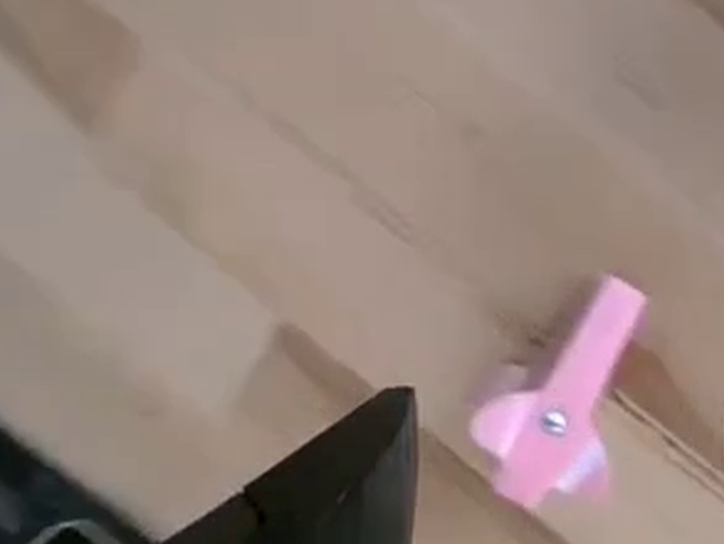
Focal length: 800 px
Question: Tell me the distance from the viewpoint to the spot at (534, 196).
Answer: 18.5 cm

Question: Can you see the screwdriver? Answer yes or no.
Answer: no

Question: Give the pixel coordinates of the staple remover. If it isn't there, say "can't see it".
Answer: (557, 409)

